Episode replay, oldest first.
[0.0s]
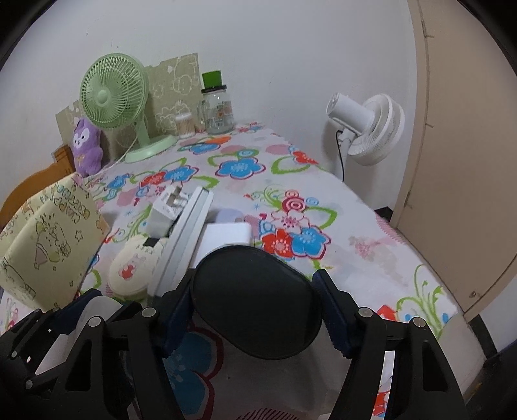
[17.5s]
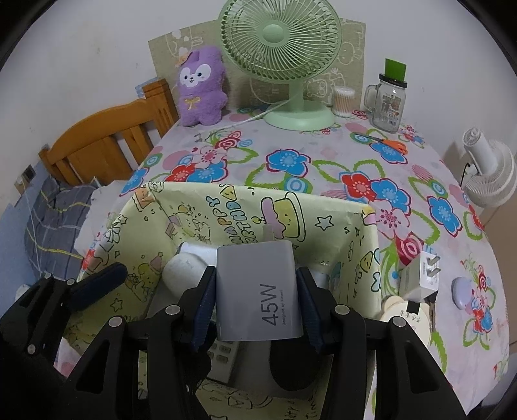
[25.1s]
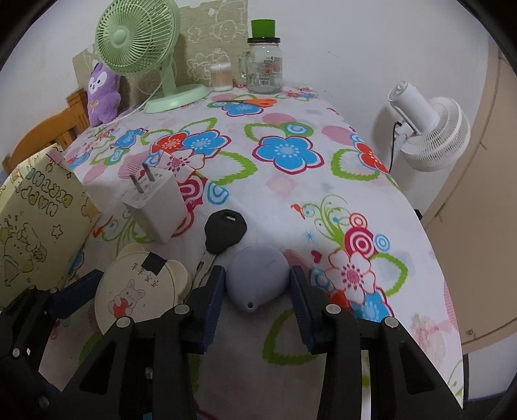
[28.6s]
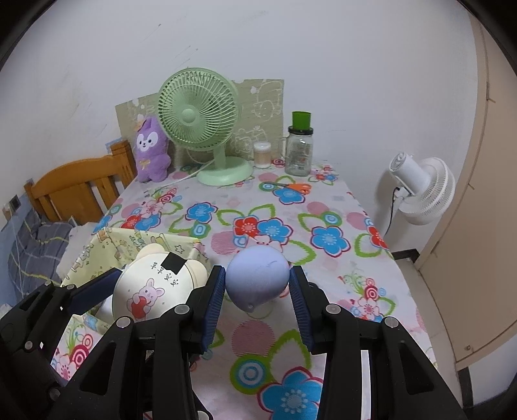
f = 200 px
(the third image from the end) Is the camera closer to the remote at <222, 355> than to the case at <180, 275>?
yes
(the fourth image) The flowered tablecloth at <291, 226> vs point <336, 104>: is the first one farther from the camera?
no
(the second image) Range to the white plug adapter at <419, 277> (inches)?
5.2 inches
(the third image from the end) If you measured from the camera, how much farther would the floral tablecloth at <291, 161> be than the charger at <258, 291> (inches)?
8.5 inches
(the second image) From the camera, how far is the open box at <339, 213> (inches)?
5.1 inches
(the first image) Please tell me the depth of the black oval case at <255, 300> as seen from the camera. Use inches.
3.7 inches
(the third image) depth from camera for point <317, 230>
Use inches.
6.0 inches
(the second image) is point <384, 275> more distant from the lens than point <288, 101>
no
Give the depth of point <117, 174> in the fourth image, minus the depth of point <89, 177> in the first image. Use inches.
7.6 inches
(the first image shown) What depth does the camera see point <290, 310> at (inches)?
3.6 inches
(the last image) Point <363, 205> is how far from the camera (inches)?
32.4 inches
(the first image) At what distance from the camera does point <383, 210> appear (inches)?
45.0 inches
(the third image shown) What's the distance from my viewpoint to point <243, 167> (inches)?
8.0 inches
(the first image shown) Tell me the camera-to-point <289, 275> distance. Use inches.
4.1 inches
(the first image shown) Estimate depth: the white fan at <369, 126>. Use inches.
21.0 inches
